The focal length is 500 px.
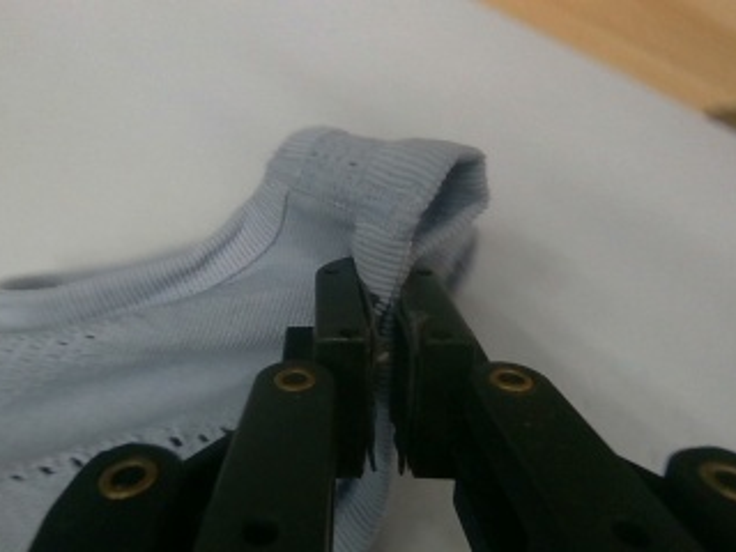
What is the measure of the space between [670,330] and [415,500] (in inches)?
3.26

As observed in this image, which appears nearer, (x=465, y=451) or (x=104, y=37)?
(x=465, y=451)

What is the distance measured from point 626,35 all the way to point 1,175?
23.3 centimetres

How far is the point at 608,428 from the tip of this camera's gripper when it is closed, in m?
0.07

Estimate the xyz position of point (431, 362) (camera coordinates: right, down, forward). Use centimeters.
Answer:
(0.9, 1.3, 7.6)

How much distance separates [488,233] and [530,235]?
11mm

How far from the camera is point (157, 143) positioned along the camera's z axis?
15.8 cm

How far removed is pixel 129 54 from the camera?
0.17 meters

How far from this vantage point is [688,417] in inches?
5.04

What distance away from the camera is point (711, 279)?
5.59 inches

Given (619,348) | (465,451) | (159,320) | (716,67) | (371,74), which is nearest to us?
(465,451)

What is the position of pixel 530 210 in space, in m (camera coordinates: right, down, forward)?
(0.047, -0.019, 0.149)

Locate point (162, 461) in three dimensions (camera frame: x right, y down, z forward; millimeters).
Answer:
(-25, 22, 58)

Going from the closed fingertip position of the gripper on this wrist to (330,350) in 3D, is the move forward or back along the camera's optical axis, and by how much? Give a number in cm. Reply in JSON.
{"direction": "back", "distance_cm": 3.6}

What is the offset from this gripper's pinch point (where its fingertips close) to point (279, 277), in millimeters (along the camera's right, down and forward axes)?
(-20, -6, 7)

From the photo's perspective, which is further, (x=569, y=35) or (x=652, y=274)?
(x=569, y=35)

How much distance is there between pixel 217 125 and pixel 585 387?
0.13 meters

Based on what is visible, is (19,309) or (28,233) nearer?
(19,309)

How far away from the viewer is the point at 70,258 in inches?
5.59

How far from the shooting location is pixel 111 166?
15.5 centimetres

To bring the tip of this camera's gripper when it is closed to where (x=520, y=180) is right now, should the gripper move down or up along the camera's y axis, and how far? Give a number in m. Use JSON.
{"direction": "up", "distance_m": 0.035}

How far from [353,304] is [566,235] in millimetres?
85

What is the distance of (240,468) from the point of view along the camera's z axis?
0.181 ft

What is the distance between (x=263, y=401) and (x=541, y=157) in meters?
0.12

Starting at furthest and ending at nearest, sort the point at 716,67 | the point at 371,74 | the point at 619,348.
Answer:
1. the point at 716,67
2. the point at 371,74
3. the point at 619,348

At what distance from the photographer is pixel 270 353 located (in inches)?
4.20

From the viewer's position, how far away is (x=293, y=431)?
6.1 cm
